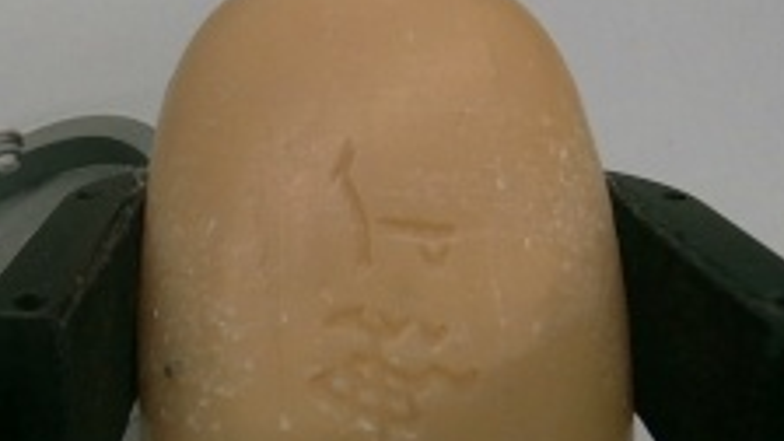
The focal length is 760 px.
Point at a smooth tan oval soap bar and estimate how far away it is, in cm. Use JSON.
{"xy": [386, 362], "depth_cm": 7.1}
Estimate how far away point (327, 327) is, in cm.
7.3
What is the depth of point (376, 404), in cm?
7.0
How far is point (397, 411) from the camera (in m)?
0.070
